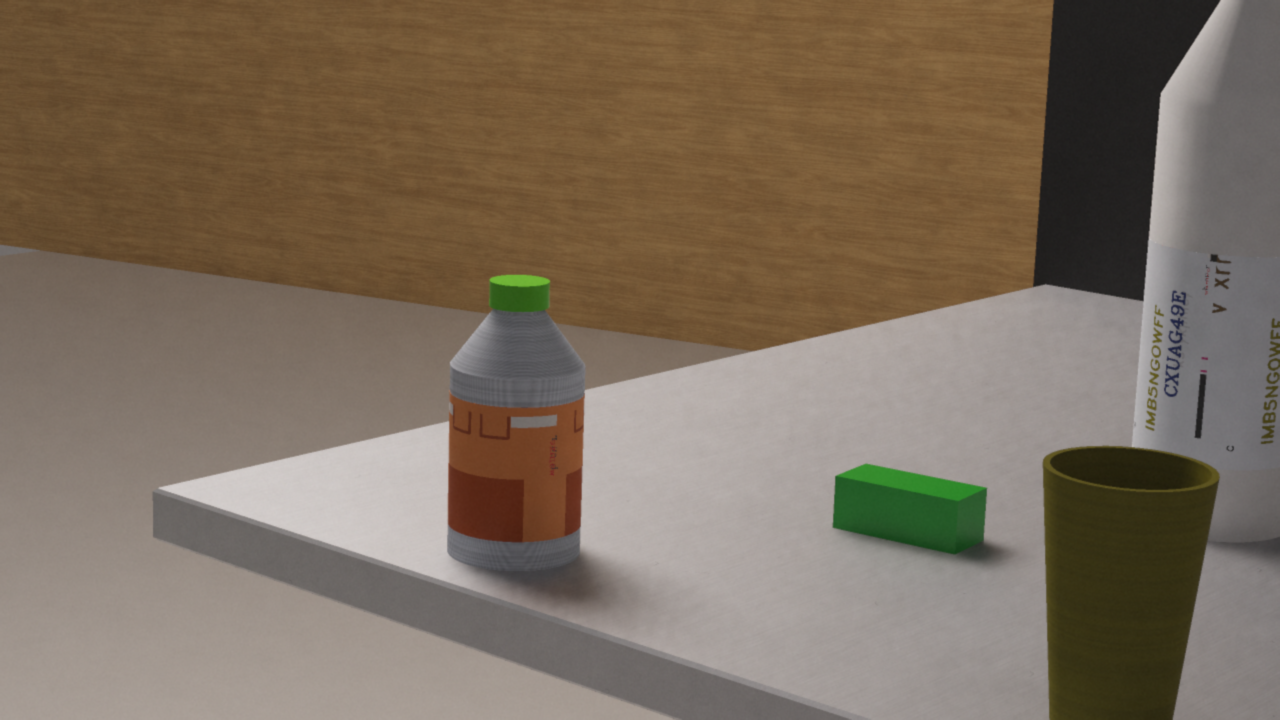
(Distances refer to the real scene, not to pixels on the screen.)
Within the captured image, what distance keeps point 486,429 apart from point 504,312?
0.193 feet

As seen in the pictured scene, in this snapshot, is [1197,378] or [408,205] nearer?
[1197,378]

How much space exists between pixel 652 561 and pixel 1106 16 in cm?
88.6

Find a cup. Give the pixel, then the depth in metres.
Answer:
[1121, 577], 0.954 metres

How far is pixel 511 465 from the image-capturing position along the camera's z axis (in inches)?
46.00

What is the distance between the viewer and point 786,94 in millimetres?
5229

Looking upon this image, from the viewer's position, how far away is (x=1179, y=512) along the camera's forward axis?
94.8 centimetres

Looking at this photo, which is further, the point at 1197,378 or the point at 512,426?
the point at 1197,378

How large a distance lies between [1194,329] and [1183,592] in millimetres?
319

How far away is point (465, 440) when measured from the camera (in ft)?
3.858

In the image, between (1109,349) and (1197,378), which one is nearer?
(1197,378)

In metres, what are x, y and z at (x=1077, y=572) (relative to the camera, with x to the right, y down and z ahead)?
(0.177, 0.086, 0.963)

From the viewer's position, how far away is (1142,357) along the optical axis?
1.291m

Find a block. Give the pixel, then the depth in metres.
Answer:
(910, 508), 1.243 metres

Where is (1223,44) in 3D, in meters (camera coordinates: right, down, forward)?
(0.304, -0.164, 1.236)

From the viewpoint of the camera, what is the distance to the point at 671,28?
532.9 centimetres

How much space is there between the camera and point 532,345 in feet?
3.832

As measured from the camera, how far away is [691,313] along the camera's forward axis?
543.6 cm

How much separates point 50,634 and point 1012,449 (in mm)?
2239
